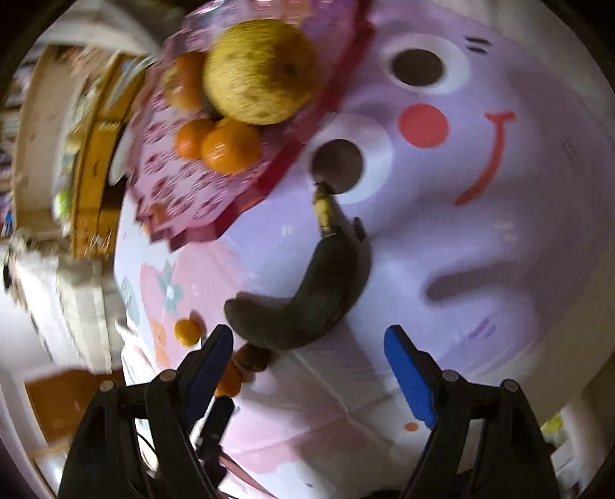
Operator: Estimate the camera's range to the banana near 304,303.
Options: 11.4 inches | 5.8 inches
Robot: 5.8 inches
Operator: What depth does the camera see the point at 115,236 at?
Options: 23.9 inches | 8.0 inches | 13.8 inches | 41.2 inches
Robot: 41.2 inches
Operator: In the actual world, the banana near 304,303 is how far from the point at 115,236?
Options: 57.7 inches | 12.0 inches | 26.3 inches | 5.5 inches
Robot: 57.7 inches
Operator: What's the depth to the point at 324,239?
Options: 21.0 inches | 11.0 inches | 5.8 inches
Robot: 5.8 inches
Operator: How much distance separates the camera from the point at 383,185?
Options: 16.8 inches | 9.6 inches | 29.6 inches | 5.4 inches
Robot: 5.4 inches
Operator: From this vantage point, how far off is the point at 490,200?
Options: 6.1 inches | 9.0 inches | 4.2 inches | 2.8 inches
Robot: 4.2 inches
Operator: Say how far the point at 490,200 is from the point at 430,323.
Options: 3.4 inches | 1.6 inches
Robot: 3.4 inches
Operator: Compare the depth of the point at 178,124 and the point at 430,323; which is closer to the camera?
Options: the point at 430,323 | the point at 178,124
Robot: the point at 430,323
